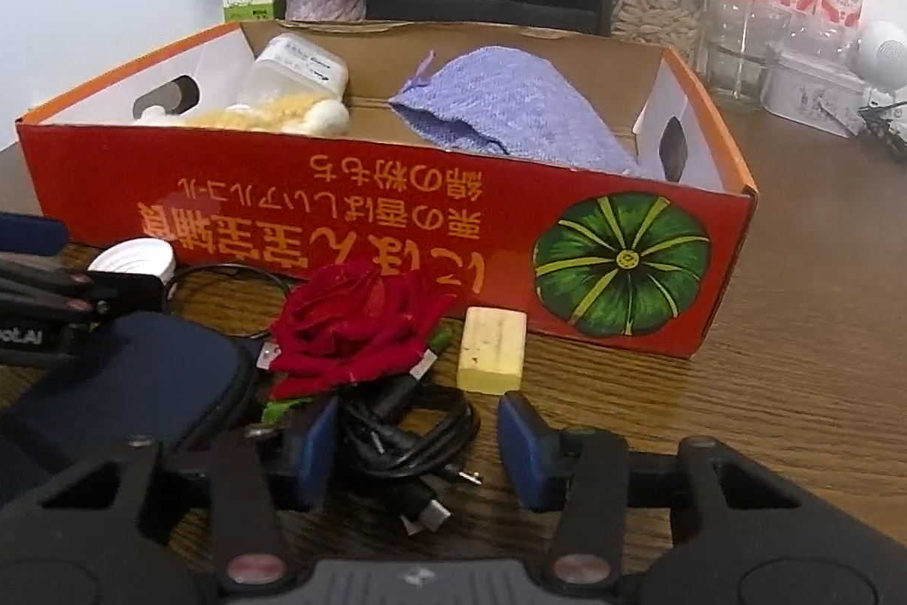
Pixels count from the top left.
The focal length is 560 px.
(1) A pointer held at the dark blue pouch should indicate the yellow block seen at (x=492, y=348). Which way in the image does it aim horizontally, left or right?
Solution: Right
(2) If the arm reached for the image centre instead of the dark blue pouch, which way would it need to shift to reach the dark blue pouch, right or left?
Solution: Left
